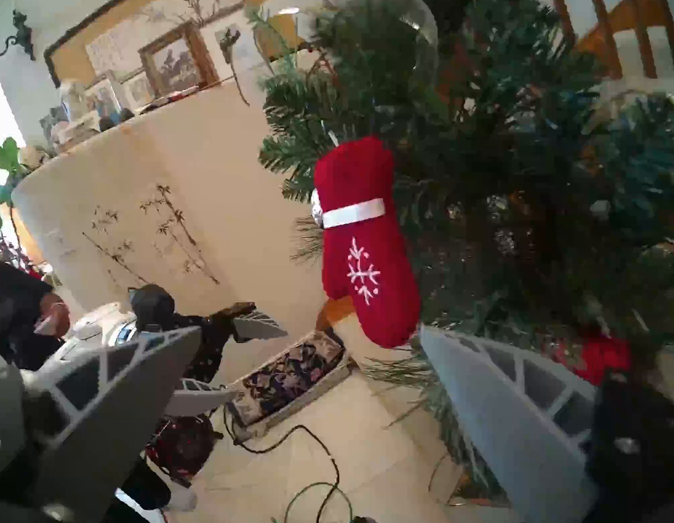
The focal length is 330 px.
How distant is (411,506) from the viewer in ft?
3.400

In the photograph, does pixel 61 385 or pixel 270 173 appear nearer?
pixel 61 385

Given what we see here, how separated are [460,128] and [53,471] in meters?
0.252

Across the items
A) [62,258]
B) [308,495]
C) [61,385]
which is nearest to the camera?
[61,385]

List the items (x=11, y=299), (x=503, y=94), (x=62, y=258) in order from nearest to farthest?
(x=503, y=94) < (x=11, y=299) < (x=62, y=258)

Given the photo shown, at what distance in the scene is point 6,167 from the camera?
1570mm

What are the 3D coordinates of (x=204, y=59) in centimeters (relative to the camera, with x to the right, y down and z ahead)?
(-63.6, -98.6, 142.1)

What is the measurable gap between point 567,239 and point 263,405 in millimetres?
1599

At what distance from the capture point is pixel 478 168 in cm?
22.6

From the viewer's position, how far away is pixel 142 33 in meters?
1.390

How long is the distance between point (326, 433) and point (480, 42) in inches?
61.23

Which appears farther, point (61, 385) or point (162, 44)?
point (162, 44)

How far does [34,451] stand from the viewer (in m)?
0.043

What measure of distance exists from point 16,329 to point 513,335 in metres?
1.271

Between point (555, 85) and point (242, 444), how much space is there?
1.789m

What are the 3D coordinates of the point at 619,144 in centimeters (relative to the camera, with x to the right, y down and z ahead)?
(15.3, -6.1, 15.3)

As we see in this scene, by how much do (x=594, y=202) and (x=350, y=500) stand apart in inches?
51.85

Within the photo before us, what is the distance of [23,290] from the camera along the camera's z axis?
2.896 feet

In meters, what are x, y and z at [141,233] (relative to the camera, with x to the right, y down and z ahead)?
(-0.883, -0.123, 1.368)

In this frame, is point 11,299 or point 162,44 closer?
point 11,299

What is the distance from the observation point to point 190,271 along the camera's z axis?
149.9 cm

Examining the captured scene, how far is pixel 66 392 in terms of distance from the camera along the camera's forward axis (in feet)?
0.194

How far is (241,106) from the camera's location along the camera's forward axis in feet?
4.563
